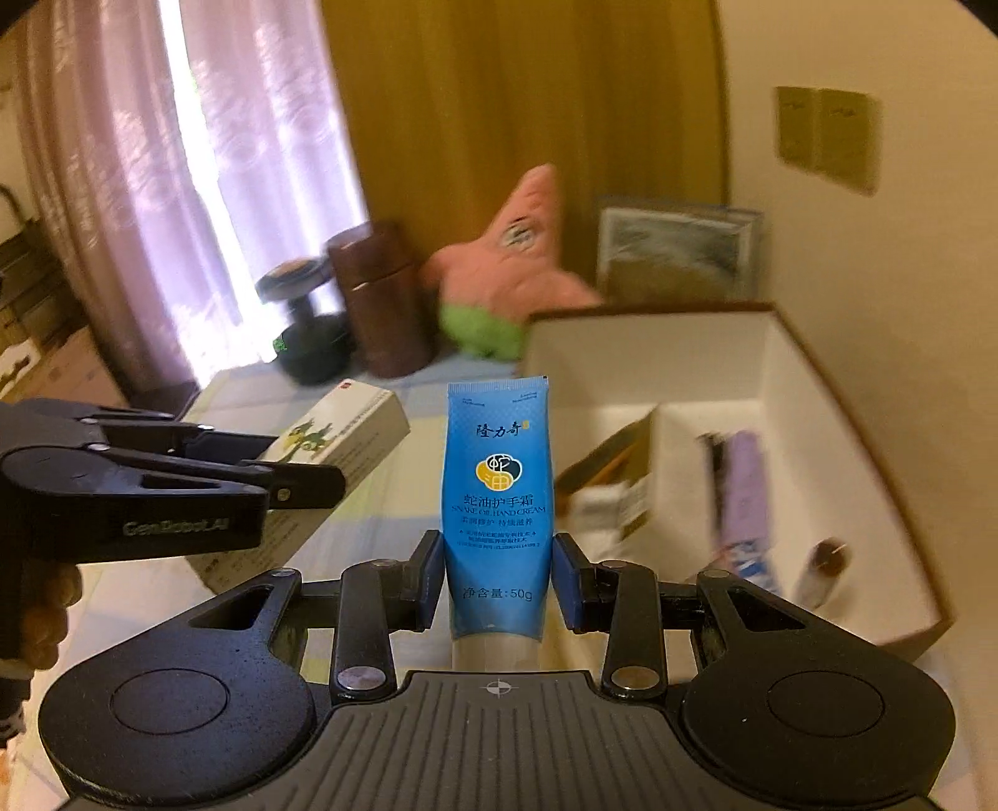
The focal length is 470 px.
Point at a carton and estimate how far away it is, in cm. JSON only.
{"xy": [339, 429], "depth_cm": 20.3}
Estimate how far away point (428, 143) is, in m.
0.512
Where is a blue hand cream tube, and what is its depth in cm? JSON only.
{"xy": [496, 480], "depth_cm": 15.6}
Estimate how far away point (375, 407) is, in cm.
21.1
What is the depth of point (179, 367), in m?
1.680
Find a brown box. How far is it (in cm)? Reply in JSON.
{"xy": [792, 348], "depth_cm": 34.7}
